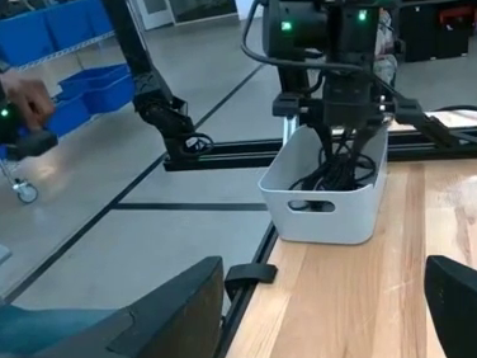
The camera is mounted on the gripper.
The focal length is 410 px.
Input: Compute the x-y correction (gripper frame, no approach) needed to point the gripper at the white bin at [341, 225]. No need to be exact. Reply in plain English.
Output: It's 0.06 m right and 0.14 m down.
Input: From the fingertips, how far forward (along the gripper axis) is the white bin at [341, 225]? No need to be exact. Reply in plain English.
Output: Close to 0.34 m.
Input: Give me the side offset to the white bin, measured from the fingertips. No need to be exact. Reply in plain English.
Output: About 0.06 m right, I think.
